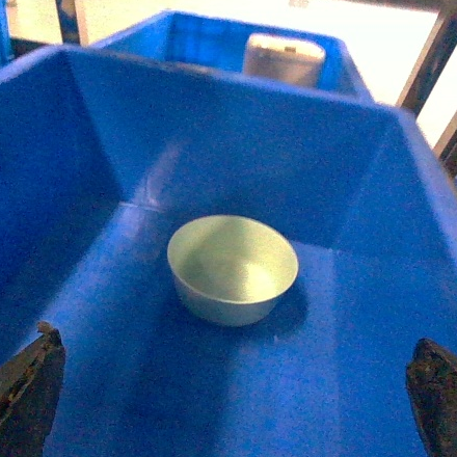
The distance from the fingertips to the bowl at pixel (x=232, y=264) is 13.6 inches.
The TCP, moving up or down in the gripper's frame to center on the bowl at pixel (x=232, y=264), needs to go 6.4 inches down.
